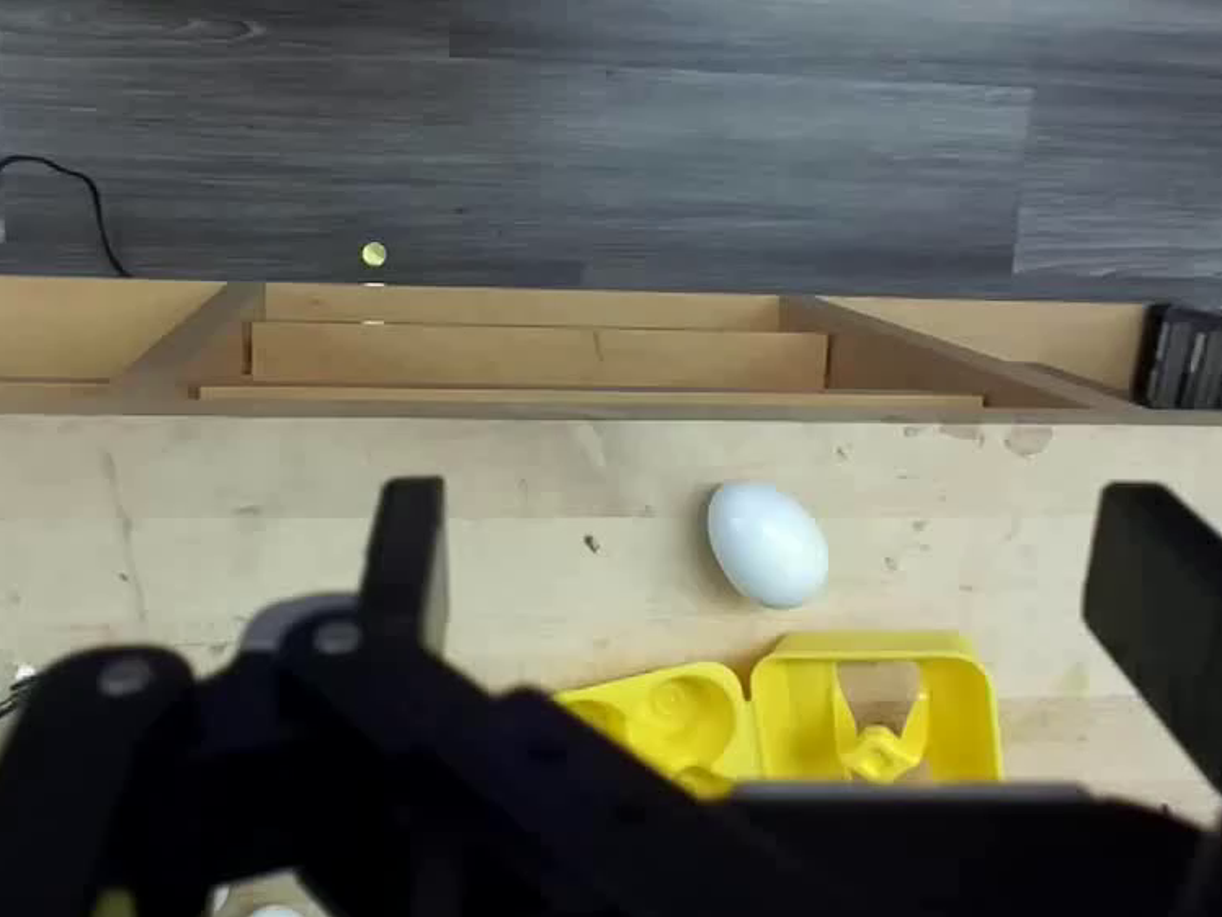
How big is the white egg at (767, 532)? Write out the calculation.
Real span ≈ 5.2 cm
Endpoints: (767, 486), (767, 605)
Span in pixels = 605 - 486 = 119 px
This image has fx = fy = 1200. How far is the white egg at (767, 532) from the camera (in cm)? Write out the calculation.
Distance = focal length · real span / span in pixels = 1200 · 5.2 / 119 = 52.4 cm
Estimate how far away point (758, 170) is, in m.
1.618
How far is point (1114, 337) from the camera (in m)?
1.603
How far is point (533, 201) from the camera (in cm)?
157.5
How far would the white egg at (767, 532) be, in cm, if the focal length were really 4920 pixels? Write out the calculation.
Distance = focal length · real span / span in pixels = 4920 · 5.2 / 119 = 215.0 cm
